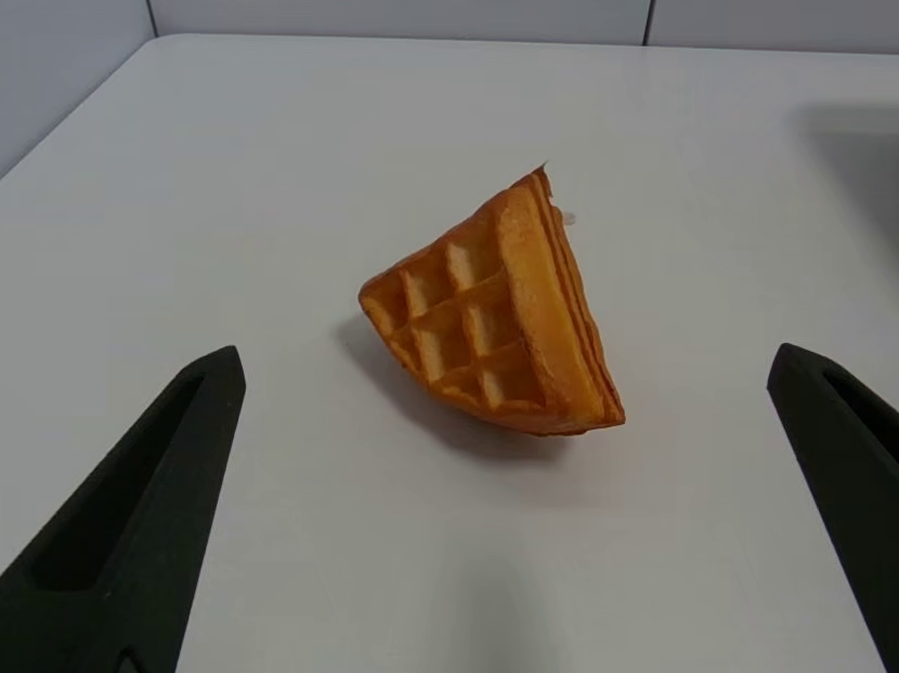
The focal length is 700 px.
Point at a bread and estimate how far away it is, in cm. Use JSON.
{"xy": [502, 314], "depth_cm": 22.8}
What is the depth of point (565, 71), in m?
0.531
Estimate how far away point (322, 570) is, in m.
0.209
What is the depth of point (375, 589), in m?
0.203
